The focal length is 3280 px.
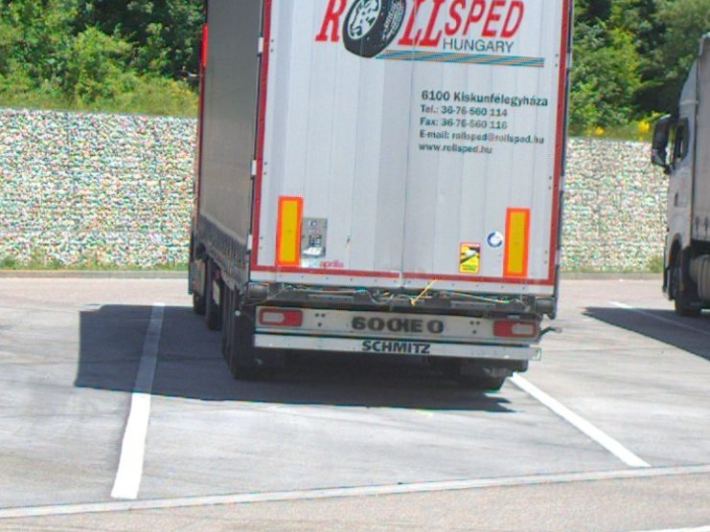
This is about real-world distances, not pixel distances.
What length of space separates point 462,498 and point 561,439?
15.6 ft

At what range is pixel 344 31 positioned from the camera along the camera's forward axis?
1046 inches

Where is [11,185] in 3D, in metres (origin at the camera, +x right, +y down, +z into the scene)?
(-5.56, -1.30, 53.01)

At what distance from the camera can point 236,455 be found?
72.5 ft

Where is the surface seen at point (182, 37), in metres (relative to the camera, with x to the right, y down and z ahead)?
(-3.10, -4.07, 58.98)

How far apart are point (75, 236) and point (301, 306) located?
83.5 ft

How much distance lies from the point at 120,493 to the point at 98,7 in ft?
129

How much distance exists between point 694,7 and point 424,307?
136 ft

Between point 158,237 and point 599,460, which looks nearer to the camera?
point 599,460

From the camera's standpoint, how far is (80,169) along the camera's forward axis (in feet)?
177

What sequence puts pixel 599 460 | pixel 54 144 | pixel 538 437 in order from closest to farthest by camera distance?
pixel 599 460 → pixel 538 437 → pixel 54 144

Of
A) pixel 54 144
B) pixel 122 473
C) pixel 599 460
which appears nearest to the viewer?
pixel 122 473

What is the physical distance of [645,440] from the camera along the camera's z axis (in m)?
24.5

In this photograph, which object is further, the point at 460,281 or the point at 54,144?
the point at 54,144

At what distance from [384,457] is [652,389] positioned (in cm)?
825

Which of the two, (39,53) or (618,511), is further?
(39,53)

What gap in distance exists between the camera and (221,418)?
2476cm

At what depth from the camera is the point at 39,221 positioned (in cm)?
5329

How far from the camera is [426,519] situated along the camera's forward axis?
704 inches

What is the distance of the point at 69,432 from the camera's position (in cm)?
2307

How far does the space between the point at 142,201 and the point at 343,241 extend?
28.7 metres

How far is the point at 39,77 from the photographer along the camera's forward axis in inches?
2183

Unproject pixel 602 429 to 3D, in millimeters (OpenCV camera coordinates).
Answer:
(1920, 1263, 25592)
